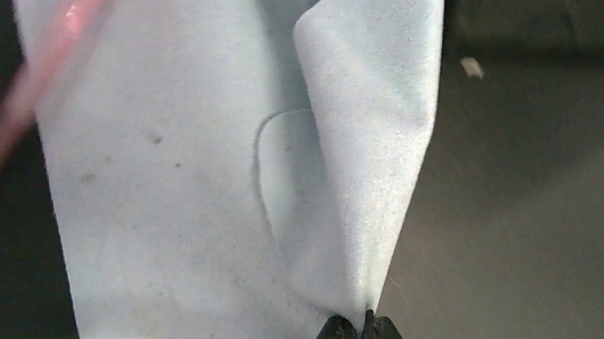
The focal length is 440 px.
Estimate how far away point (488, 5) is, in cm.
13.4
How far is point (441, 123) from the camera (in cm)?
13.4
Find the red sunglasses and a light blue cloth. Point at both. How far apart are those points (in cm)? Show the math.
Red sunglasses: pixel (67, 28), depth: about 8.8 cm
Light blue cloth: pixel (201, 173), depth: about 10.2 cm
Gap in the image plane: about 3.7 cm
Depth gap = 10.2 - 8.8 = 1.4 cm
Total distance = sqrt(gap in the image plane^2 + depth gap^2) = sqrt(3.7^2 + 1.4^2) = 4.0 cm
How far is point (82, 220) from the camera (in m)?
0.093
